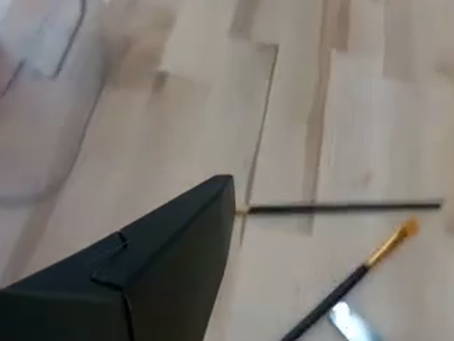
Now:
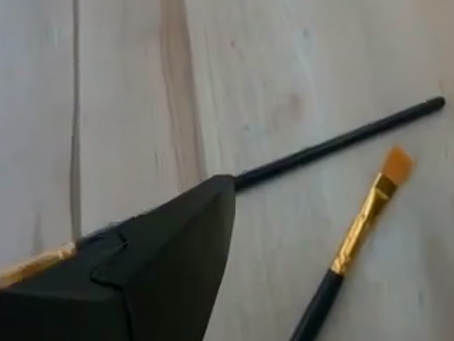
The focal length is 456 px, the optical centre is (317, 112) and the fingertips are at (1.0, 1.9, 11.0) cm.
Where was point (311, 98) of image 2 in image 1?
[375, 178]
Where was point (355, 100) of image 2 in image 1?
[398, 186]
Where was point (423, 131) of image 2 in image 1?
[426, 216]
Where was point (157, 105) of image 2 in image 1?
[299, 156]
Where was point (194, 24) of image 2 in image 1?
[327, 120]
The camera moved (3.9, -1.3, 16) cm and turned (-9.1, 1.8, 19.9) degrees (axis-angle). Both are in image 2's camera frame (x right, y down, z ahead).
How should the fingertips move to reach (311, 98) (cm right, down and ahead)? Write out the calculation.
Same point in image 1: (375, 178)
Lens distortion: small
Without the rotation = (375, 178) rotated by (9.1, -1.8, -19.9) degrees = (367, 86)
Shift in x = 367 − 311 = 56 px
Pixels from centre = 367 − 317 = 50 px
Depth = (focal length × move right − pixels from centre × move ahead) ÷ shift = (456 × 3.9 − 50 × 16) ÷ 56 = (1778.4 − 800) ÷ 56 = 978.4 ÷ 56 = 17.5 cm
Right of the camera = (x − centre x) × depth ÷ focal length = (311 − 317) × 17.5 ÷ 456 = -0.2 cm
Down from the camera = (y − centre y) × depth ÷ focal length = (98 − 112) × 17.5 ÷ 456 = -0.5 cm
From the fingertips = (right, down, depth) − fingertips = (-0.2, -0.5, 17.5) − (1.0, 1.9, 11.0) = (-1.2, -2.4, 6.5) cm
If I closed now, would that point be between the fingertips? no
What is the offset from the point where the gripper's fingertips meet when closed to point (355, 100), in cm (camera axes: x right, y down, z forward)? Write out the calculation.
Same point in image 1: (398, 186)
Lens distortion: small
Without the rotation = (398, 186) rotated by (9.1, -1.8, -19.9) degrees = (391, 85)
Shift in x = 391 − 355 = 36 px
Pixels from centre = 391 − 317 = 74 px
Depth = (focal length × move right − pixels from centre × move ahead) ÷ shift = (456 × 3.9 − 74 × 16) ÷ 36 = (1778.4 − 1184) ÷ 36 = 594.4 ÷ 36 = 16.5 cm
Right of the camera = (x − centre x) × depth ÷ focal length = (355 − 317) × 16.5 ÷ 456 = 1.4 cm
Down from the camera = (y − centre y) × depth ÷ focal length = (100 − 112) × 16.5 ÷ 456 = -0.4 cm
From the fingertips = (right, down, depth) − fingertips = (1.4, -0.4, 16.5) − (1.0, 1.9, 11.0) = (0.4, -2.3, 5.5) cm
If I closed now, would that point be between the fingertips? no
